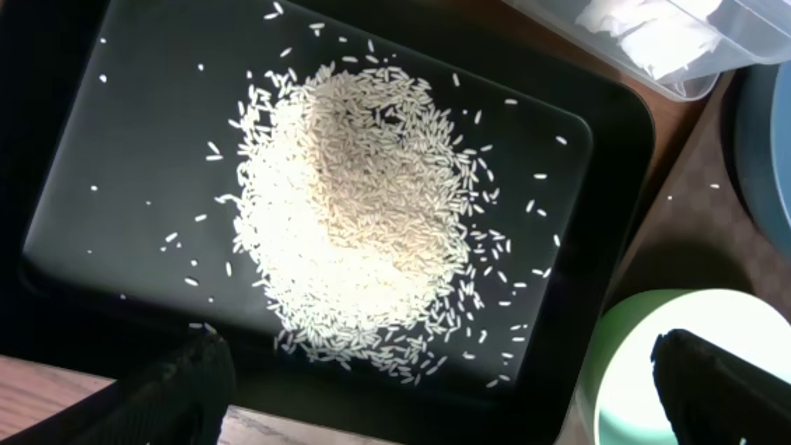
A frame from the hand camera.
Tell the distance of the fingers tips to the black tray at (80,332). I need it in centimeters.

19.2 cm

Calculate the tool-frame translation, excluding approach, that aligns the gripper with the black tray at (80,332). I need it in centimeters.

left 15.9 cm and down 7.0 cm

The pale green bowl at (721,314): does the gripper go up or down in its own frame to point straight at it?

down

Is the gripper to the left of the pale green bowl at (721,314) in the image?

yes

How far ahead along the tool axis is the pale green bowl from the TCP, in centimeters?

11.6 cm

